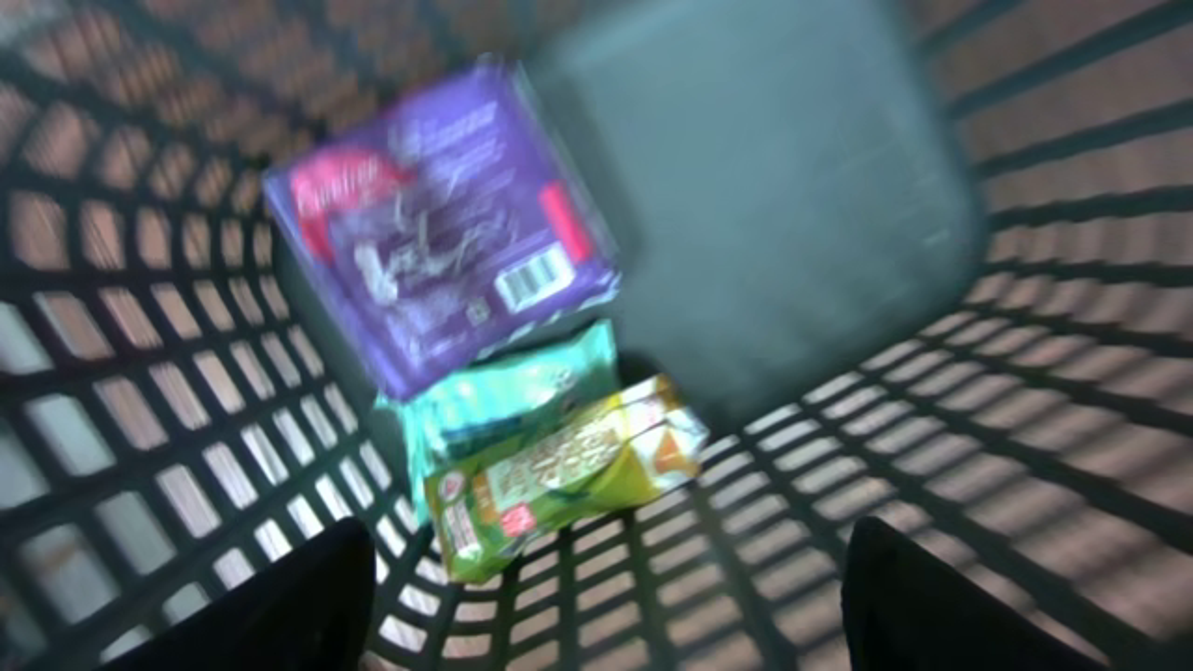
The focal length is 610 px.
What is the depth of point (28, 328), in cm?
18.5
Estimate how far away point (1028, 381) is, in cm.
24.3
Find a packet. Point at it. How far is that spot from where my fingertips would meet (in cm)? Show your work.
Where the fingertips would meet: pixel (593, 552), depth ~ 9.5 cm
Packet: pixel (578, 472), depth ~ 28.0 cm
Ahead = object depth - fingertip depth = 28.0 - 9.5 = 18.5 cm
Right of the fingertips ~ -0.9 cm
Down from the fingertips ~ 2.8 cm
Total distance = sqrt(ahead**2 + right**2 + down**2) = sqrt(18.5**2 + (-0.9)**2 + 2.8**2) = 18.7 cm
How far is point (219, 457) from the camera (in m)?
0.23
